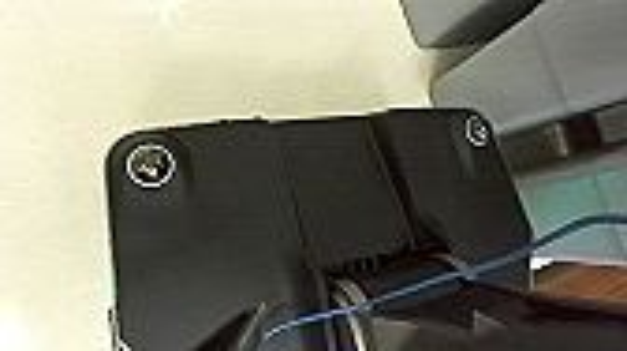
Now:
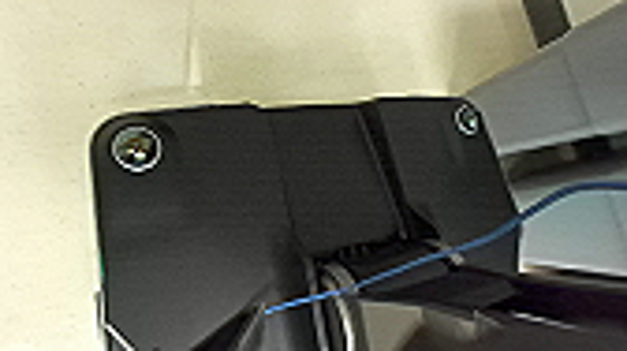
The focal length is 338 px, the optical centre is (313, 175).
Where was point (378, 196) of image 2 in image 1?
[389, 208]
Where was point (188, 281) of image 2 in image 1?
[200, 297]
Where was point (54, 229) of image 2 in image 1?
[68, 244]
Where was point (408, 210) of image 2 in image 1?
[420, 225]
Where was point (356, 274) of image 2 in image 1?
[368, 291]
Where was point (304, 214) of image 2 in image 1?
[314, 228]
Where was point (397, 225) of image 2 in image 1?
[408, 238]
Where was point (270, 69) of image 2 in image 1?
[279, 82]
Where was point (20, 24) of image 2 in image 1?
[37, 44]
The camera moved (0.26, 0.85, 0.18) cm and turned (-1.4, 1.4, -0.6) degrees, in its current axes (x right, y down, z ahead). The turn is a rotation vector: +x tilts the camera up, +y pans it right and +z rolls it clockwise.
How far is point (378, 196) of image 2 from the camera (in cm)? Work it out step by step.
Match in image 1: (389, 208)
Lens distortion: small
Corrected for the turn = (389, 208) rotated by (1.4, -1.4, 0.6) degrees = (380, 200)
Disparity in y = 200 - 196 = 4 px, too small to triangulate
Depth by eye ≈ 54.0 cm
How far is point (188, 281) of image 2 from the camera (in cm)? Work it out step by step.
Match in image 1: (200, 297)
Lens distortion: small
Corrected for the turn = (200, 297) rotated by (1.4, -1.4, 0.6) degrees = (191, 288)
Disparity in y = 288 - 281 = 7 px, too small to triangulate
Depth by eye ≈ 40.0 cm
